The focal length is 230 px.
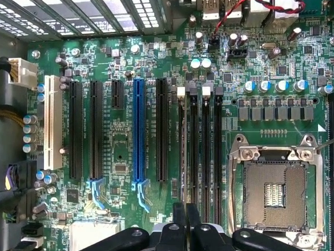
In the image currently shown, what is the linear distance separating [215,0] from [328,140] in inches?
5.88

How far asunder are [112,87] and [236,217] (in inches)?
6.25

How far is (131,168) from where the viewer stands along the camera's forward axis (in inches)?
8.18

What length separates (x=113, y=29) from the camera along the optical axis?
0.20 metres

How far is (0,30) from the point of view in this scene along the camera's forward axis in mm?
195

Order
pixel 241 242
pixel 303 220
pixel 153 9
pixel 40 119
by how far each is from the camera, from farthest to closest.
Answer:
pixel 40 119
pixel 303 220
pixel 153 9
pixel 241 242

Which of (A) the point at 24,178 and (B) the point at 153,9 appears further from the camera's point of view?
(A) the point at 24,178

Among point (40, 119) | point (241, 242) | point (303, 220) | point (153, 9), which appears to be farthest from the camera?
point (40, 119)

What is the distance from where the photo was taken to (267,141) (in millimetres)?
192

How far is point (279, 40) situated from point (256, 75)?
0.115 feet

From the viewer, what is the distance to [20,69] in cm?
19.7

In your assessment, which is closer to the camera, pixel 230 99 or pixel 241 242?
pixel 241 242

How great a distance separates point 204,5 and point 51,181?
208 millimetres

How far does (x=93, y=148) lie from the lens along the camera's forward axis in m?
0.20

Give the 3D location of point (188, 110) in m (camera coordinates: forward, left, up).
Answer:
(0.200, -0.019, 0.013)

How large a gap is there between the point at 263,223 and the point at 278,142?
7.0 centimetres

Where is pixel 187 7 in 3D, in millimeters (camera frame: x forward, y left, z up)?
(190, -18, 100)

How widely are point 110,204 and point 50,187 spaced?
61 millimetres

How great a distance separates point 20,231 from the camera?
0.706 ft

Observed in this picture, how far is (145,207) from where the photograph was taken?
0.19 metres

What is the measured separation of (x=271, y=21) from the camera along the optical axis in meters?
0.18

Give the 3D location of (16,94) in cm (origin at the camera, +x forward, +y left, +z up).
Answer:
(21.5, 14.5, 3.0)

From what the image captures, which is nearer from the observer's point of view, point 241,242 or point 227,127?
point 241,242
